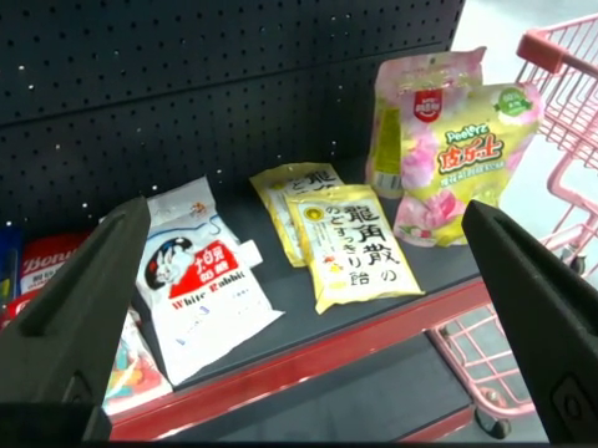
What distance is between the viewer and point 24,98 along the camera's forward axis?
17.16 inches

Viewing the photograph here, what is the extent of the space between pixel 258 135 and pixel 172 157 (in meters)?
0.13

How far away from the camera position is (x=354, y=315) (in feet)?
1.56

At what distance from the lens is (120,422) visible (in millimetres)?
382

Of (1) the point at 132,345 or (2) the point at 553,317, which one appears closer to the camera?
(2) the point at 553,317

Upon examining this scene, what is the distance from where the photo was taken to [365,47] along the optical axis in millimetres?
584

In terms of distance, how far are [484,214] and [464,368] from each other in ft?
2.70

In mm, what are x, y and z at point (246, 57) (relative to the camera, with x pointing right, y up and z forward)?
(-67, 210, 518)

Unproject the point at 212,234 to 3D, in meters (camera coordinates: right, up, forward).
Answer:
(-0.105, -0.013, 0.491)

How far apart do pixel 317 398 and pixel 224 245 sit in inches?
17.85

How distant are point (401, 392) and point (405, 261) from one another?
0.41 m

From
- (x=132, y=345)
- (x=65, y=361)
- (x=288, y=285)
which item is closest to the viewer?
(x=65, y=361)

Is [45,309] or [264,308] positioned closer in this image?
[45,309]

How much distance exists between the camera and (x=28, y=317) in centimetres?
7.8

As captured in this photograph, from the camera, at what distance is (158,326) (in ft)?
1.41

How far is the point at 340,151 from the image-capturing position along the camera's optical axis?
2.248 ft

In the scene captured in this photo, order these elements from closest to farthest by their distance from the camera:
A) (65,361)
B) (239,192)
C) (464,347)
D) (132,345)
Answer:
(65,361) → (132,345) → (239,192) → (464,347)

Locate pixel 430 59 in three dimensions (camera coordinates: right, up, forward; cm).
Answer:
(16.4, 20.7, 52.4)

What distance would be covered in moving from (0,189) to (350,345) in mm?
462

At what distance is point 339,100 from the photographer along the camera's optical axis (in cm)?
62.0

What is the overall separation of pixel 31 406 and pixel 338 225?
0.49m

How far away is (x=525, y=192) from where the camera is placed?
1491 millimetres

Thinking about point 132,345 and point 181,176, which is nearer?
point 132,345
